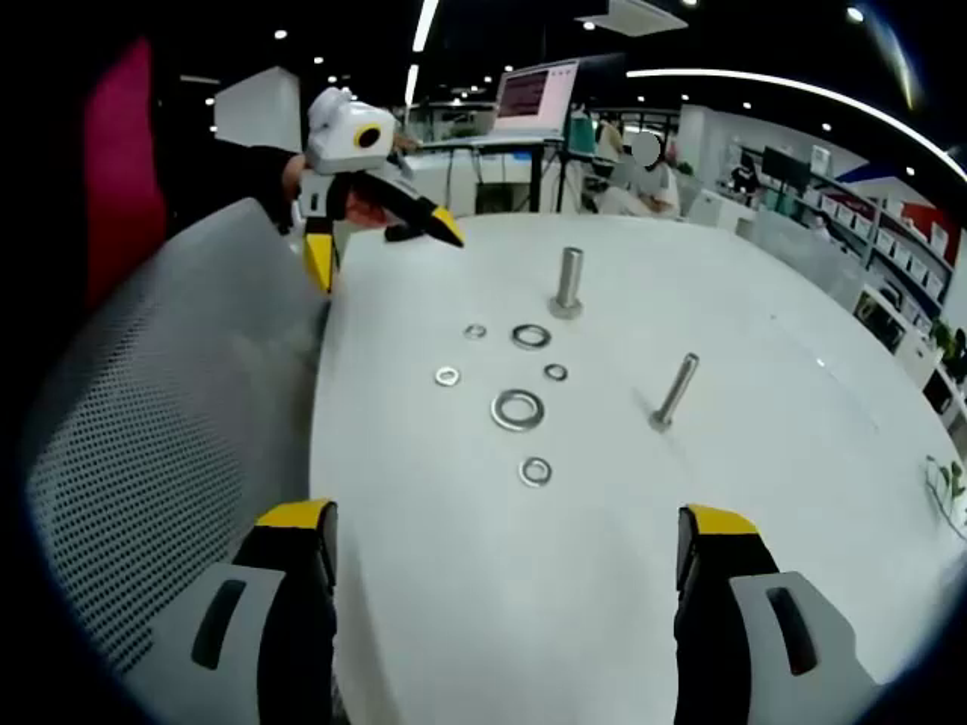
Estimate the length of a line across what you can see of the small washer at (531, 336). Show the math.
Physical size ~ 3.5 cm
Edges: (511, 336), (550, 336)
Size in the image = 550 - 511 = 39 px
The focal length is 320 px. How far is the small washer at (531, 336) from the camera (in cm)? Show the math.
Distance from the camera = focal length * physical size / size in the image = 320 * 3.5 / 39 = 28.7 cm
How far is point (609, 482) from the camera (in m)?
0.17
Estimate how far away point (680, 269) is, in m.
0.44
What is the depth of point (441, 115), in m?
3.43
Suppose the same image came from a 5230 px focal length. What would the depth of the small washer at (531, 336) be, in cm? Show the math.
Distance from the camera = focal length * physical size / size in the image = 5230 * 3.5 / 39 = 469.4 cm
